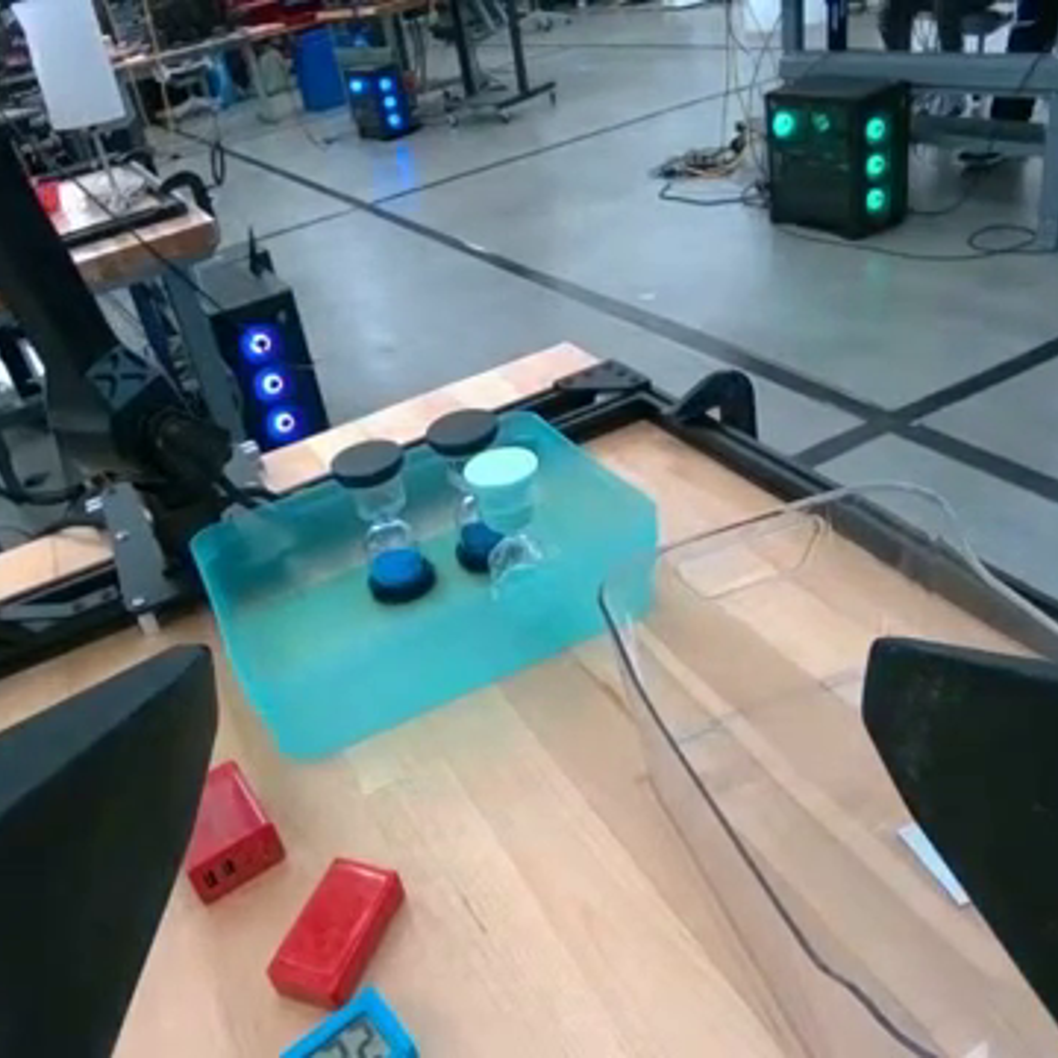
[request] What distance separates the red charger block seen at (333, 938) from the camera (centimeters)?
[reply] I'd say 40.9 cm.
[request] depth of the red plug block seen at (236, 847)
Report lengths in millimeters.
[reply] Somewhere near 455 mm.
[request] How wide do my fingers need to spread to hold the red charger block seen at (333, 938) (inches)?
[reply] About 1.4 in.
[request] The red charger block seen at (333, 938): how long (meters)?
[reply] Probably 0.061 m.
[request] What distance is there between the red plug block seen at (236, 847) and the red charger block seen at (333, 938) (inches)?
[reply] Roughly 2.9 in.
